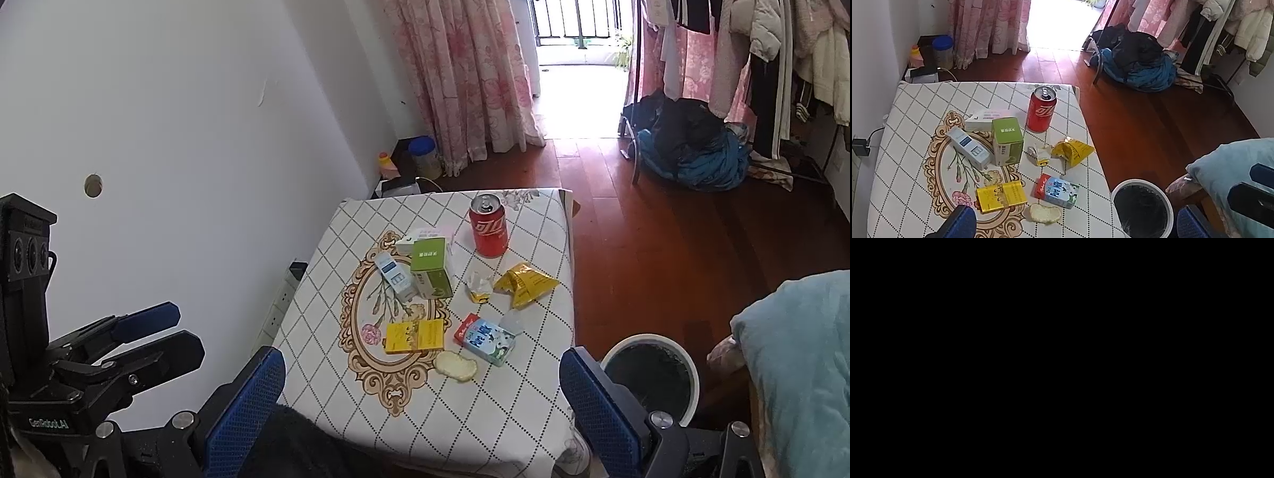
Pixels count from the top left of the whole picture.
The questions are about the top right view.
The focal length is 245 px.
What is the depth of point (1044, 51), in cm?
166.9
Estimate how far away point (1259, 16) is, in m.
1.17
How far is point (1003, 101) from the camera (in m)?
0.66
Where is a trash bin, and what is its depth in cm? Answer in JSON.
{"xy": [1139, 211], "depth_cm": 88.6}
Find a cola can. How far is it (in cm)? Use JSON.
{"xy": [1040, 114], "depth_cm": 57.4}
